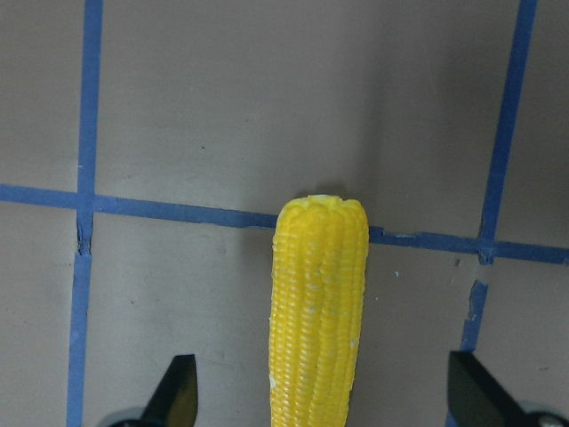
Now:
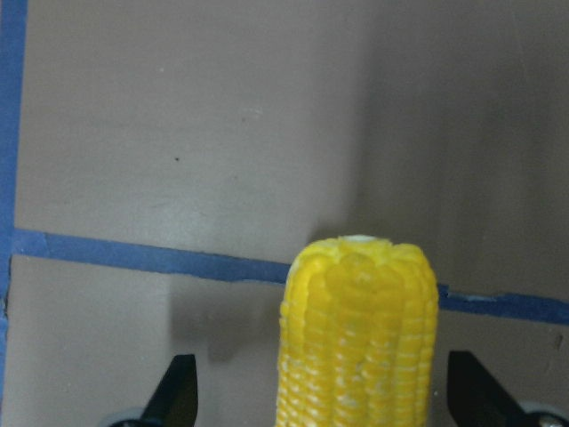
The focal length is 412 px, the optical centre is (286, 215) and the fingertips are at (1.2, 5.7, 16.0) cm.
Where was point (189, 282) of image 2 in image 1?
[213, 228]
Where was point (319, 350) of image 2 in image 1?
[295, 259]
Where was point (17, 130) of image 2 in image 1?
[95, 130]
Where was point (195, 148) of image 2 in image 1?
[214, 140]
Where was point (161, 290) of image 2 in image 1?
[194, 234]
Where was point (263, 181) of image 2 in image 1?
[260, 161]
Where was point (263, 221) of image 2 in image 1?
[261, 187]
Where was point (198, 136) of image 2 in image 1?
[217, 132]
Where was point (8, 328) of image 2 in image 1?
[91, 261]
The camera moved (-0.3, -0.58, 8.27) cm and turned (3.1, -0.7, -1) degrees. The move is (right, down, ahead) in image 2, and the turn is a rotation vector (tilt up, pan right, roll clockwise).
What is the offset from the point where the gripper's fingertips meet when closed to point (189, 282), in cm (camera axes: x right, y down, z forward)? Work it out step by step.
Match in image 1: (213, 228)
Lens distortion: small
Without the rotation = (213, 228) rotated by (-3.1, 0.7, 1) degrees = (218, 249)
Disparity in y = 249 - 282 = -33 px
Pixels from centre = 249 - 215 = 34 px
Depth = (focal length * move down - pixels from centre * move ahead) / disparity = (412 * (-0.58) - 34 * 8.27) / (-33) = (-238.96 - 281.18) / (-33) = -520.14 / (-33) = 15.8 cm
Right of the camera = (x - centre x) * depth / focal length = (189 - 286) * 15.8 / 412 = -3.7 cm
Down from the camera = (y - centre y) * depth / focal length = (282 - 215) * 15.8 / 412 = 2.6 cm
Offset = (right, down, depth) - fingertips = (-3.7, 2.6, 15.8) - (1.2, 5.7, 16.0) = (-4.9, -3.1, -0.2) cm
Would the fingertips close on that exact spot? no
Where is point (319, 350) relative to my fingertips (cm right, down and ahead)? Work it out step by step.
Match in image 1: (295, 259)
Lens distortion: small
Without the rotation = (295, 259) rotated by (-3.1, 0.7, 1) degrees = (299, 282)
Disparity in y = 282 - 350 = -68 px
Pixels from centre = 282 - 215 = 67 px
Depth = (focal length * move down - pixels from centre * move ahead) / disparity = (412 * (-0.58) - 67 * 8.27) / (-68) = (-238.96 - 554.09) / (-68) = -793.05 / (-68) = 11.7 cm
Right of the camera = (x - centre x) * depth / focal length = (319 - 286) * 11.7 / 412 = 0.9 cm
Down from the camera = (y - centre y) * depth / focal length = (350 - 215) * 11.7 / 412 = 3.8 cm
Offset = (right, down, depth) - fingertips = (0.9, 3.8, 11.7) - (1.2, 5.7, 16.0) = (-0.3, -1.9, -4.3) cm
Would the fingertips close on that exact spot? no
